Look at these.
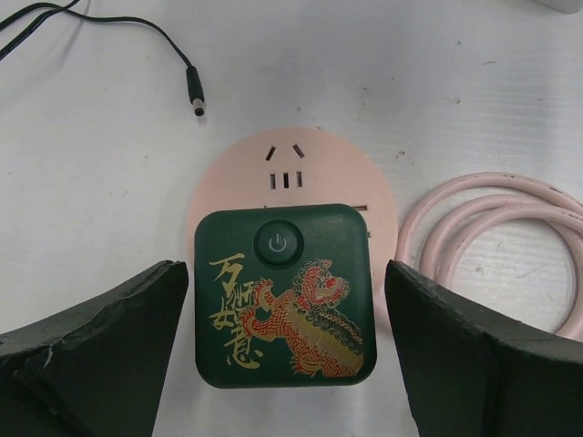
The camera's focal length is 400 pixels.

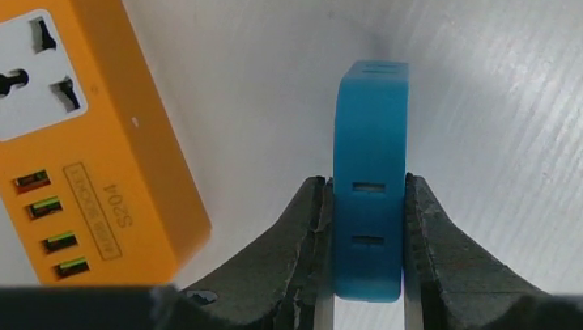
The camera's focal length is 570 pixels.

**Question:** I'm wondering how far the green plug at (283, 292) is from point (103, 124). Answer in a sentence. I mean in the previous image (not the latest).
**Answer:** The green plug at (283, 292) lies at a distance from point (103, 124) of about 17.9 centimeters.

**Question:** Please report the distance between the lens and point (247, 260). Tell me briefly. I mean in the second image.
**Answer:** Point (247, 260) sits 9.3 centimeters from the camera.

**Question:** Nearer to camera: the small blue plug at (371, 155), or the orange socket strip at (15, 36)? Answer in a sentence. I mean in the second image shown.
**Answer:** Of the two, the small blue plug at (371, 155) and the orange socket strip at (15, 36), the one nearest the camera is the small blue plug.

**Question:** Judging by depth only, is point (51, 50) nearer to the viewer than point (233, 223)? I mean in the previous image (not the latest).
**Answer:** nope

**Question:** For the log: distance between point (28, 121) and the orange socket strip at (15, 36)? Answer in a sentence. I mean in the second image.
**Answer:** The distance from point (28, 121) to the orange socket strip at (15, 36) is 2.7 centimeters.

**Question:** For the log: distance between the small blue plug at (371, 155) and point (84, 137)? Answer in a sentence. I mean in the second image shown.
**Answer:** Going straight from the small blue plug at (371, 155) to point (84, 137) covers 10.3 centimeters.

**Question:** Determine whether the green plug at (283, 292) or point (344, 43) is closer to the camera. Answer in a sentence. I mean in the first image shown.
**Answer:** Between the green plug at (283, 292) and point (344, 43), the lens is nearest to the green plug at (283, 292).

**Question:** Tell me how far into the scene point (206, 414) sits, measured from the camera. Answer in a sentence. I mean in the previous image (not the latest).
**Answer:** The estimated depth of point (206, 414) from the camera is 19.5 centimeters.

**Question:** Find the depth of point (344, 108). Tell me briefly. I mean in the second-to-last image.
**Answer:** The camera sees point (344, 108) at a depth of 22.8 centimeters.

